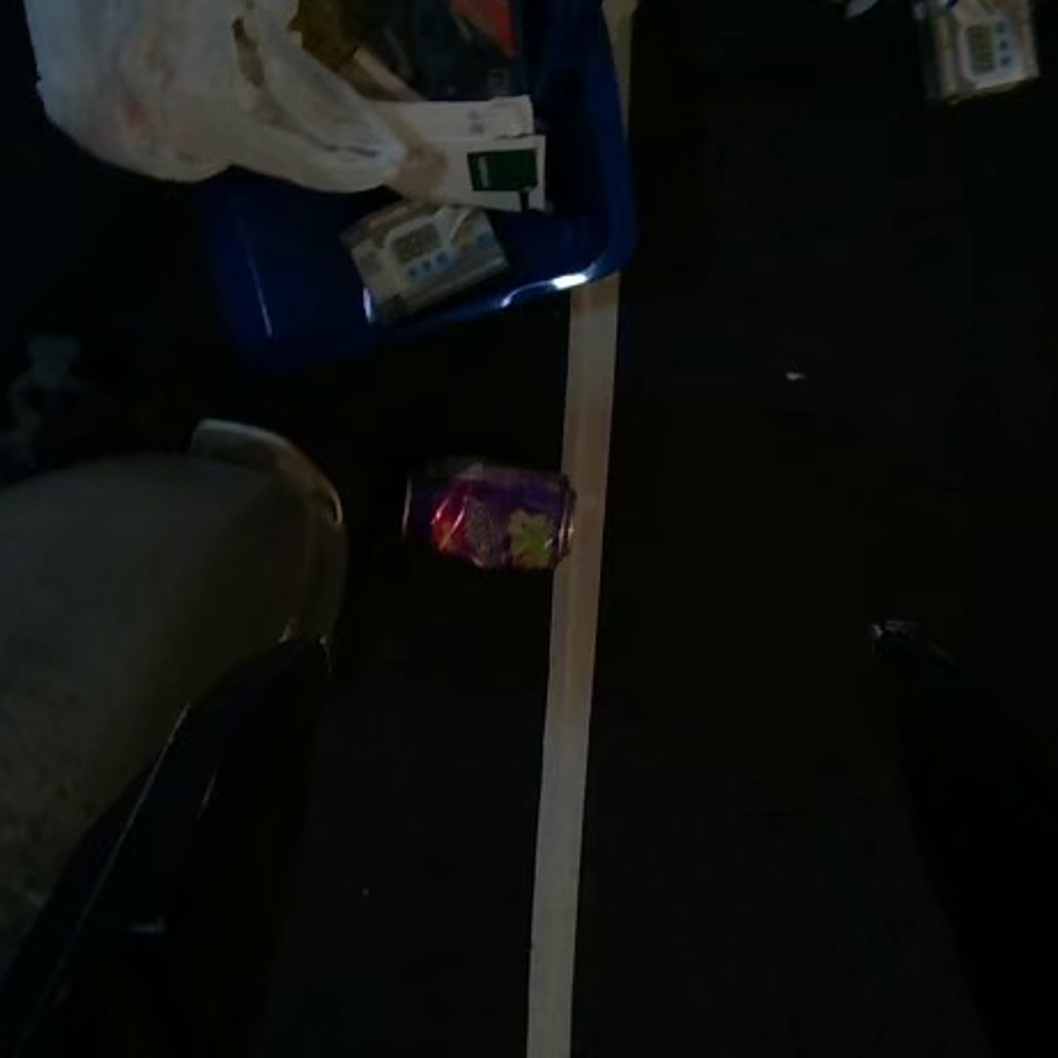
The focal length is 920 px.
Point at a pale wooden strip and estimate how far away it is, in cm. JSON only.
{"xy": [576, 647], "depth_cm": 62.7}
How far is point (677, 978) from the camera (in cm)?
65.6
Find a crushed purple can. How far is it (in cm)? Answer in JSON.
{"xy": [488, 514], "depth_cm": 56.7}
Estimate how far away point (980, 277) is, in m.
0.60
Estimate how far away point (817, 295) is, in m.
0.60
